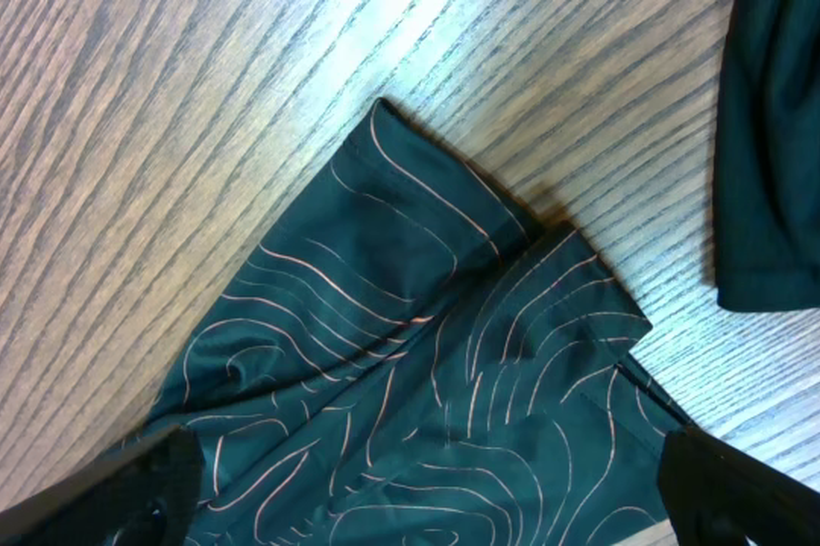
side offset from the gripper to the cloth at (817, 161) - 12 cm to the right
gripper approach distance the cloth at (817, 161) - 8 cm
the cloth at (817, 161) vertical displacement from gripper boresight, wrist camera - 4 cm up
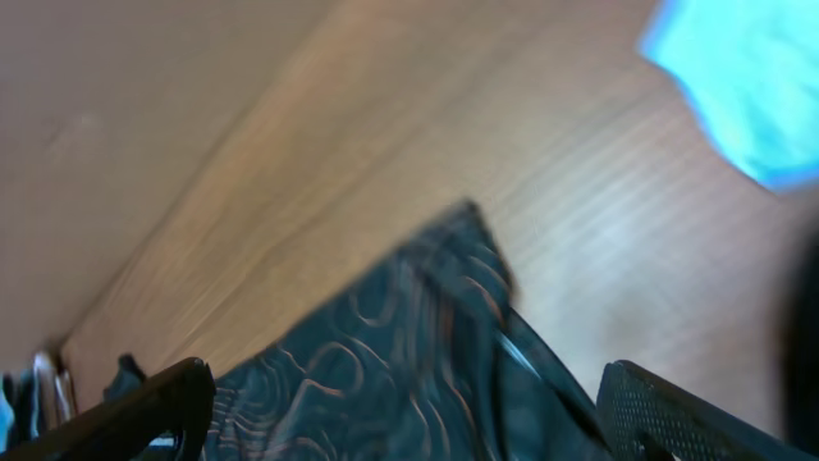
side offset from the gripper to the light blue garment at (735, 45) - 17 cm to the right
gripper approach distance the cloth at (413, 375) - 16 cm
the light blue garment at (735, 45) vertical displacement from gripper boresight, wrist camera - 7 cm up
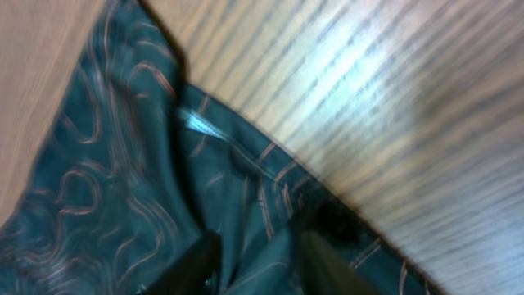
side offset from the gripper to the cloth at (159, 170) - 7 cm to the left
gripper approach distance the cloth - 8 cm
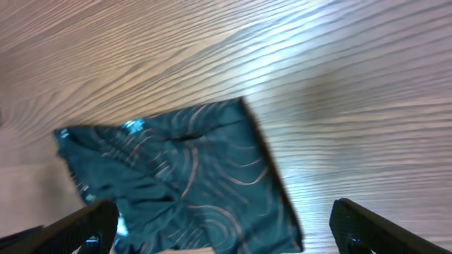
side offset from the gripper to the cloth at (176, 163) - 7 cm to the left
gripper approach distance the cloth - 20 cm
